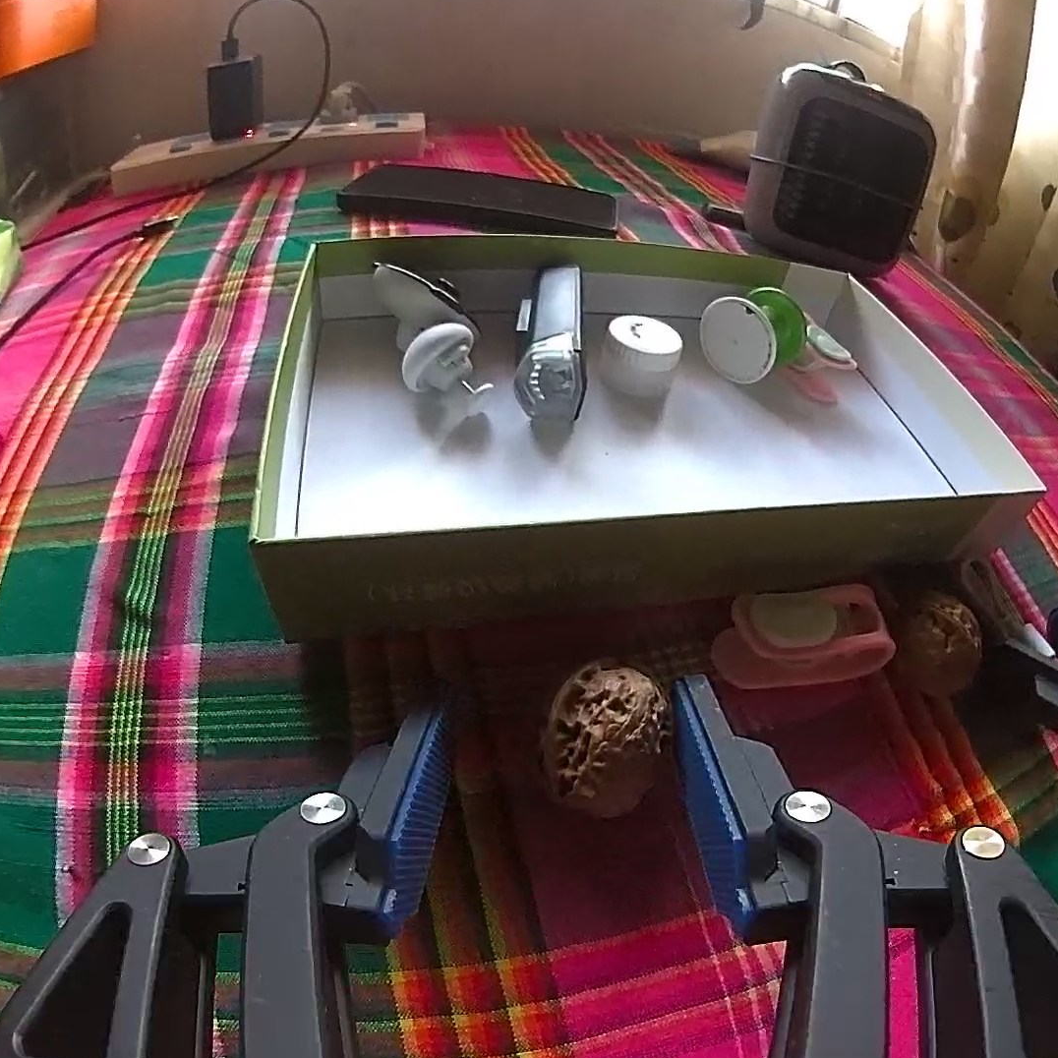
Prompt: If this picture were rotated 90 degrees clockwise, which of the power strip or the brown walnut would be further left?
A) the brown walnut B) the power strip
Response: A

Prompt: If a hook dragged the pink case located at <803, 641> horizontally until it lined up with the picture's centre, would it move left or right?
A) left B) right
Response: A

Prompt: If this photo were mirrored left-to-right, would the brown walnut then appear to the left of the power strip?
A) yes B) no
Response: A

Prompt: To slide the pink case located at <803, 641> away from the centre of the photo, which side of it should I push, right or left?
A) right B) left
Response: B

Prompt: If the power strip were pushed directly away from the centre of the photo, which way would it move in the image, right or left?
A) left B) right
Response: A

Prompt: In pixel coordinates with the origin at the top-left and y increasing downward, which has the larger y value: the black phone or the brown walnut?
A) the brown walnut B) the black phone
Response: A

